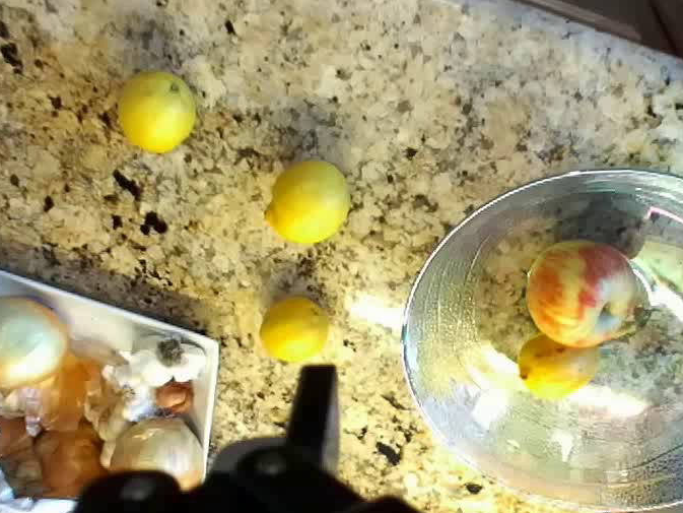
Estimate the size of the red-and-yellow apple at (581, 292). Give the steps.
True size ≈ 8.2 cm
Opposite edges: (529, 311), (635, 273)
Size in the image = √((635 - 529)² + (311 - 273)²) = 113 px
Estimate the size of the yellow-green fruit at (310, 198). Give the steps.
True size ≈ 6.7 cm
Opposite edges: (297, 242), (322, 160)
Size in the image = √((322 - 297)² + (242 - 160)²) = 86 px
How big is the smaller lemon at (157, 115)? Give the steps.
True size ≈ 6.0 cm
Opposite edges: (157, 71), (157, 152)
Size in the image = 152 - 71 = 81 px
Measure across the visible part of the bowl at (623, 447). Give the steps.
True size ≈ 27.6 cm
Opposite edges: (612, 170), (612, 509)
Size in the image = 509 - 170 = 339 px
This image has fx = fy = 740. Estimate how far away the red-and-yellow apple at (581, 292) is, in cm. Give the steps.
Distance from the camera = focal length · true size / size in the image = 740 · 8.2 / 113 = 53.7 cm
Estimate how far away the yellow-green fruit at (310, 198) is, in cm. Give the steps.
Distance from the camera = focal length · true size / size in the image = 740 · 6.7 / 86 = 57.7 cm
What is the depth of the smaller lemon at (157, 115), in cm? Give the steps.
Distance from the camera = focal length · true size / size in the image = 740 · 6.0 / 81 = 54.8 cm
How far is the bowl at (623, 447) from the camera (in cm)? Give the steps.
Distance from the camera = focal length · true size / size in the image = 740 · 27.6 / 339 = 60.2 cm
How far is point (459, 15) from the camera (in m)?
0.538
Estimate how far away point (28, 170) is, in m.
0.679
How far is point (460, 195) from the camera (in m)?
0.607
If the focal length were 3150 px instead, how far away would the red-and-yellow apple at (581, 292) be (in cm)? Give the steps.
Distance from the camera = focal length · true size / size in the image = 3150 · 8.2 / 113 = 228.6 cm
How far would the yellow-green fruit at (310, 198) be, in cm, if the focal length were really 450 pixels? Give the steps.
Distance from the camera = focal length · true size / size in the image = 450 · 6.7 / 86 = 35.1 cm
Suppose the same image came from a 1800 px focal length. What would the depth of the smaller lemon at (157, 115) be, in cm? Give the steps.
Distance from the camera = focal length · true size / size in the image = 1800 · 6.0 / 81 = 133.3 cm
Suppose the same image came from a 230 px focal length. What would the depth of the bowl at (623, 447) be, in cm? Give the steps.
Distance from the camera = focal length · true size / size in the image = 230 · 27.6 / 339 = 18.7 cm
